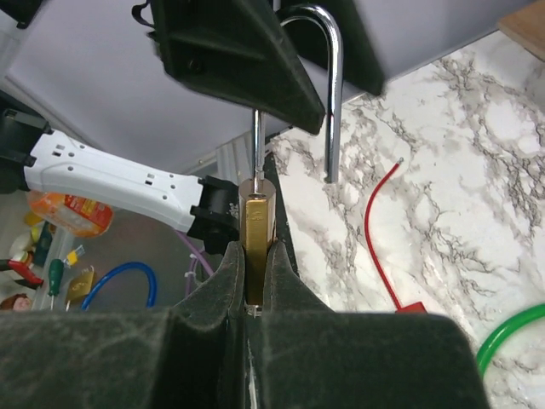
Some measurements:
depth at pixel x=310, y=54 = 18 cm
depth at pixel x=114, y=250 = 71 cm
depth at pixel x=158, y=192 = 41 cm
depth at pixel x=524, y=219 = 39 cm
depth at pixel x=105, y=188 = 39 cm
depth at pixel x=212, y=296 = 9 cm
